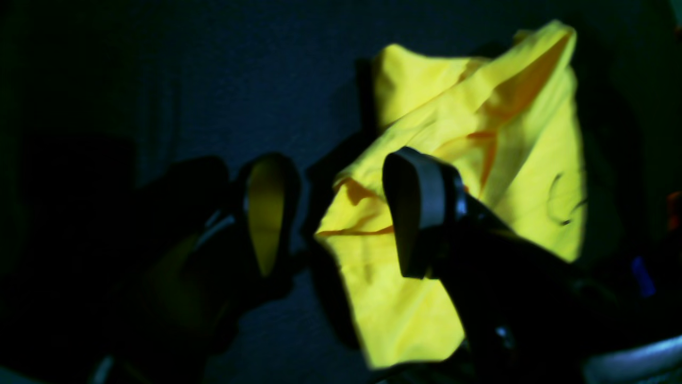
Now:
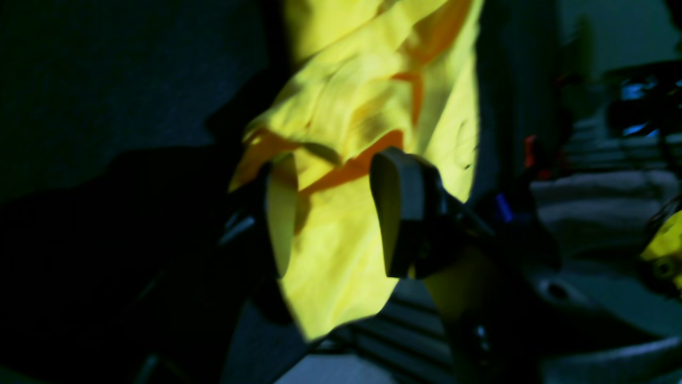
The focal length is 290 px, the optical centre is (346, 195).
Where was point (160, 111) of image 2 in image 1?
[279, 164]
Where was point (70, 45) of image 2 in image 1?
[232, 122]
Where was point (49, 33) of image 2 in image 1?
[222, 116]
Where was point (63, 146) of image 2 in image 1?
[219, 186]
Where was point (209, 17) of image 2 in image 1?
[320, 96]
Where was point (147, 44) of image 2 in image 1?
[277, 118]
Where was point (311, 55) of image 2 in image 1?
[391, 122]
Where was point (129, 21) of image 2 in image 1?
[268, 104]
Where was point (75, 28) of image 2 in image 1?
[237, 112]
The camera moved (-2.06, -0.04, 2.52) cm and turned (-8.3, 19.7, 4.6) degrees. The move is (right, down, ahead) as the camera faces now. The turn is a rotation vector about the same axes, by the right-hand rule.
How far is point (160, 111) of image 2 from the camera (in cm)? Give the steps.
Same point in image 1: (279, 164)
Lens distortion: small
Without the rotation = (279, 164) rotated by (8.3, -19.7, -4.6) degrees = (151, 123)
Parallax in y = 123 − 111 = 12 px
Pixels from centre = 123 − 195 = -72 px
Depth = (focal length × move down − pixels from centre × move ahead) / parallax = (290 × (-0.04) − (-72) × 2.52) / 12 = (-11.6 − (-181.44)) / 12 = 169.84 / 12 = 14.2 cm
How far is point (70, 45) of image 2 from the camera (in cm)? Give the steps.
Same point in image 1: (232, 122)
Lens distortion: too large to triangulate
Depth by eye ≈ 11.7 cm
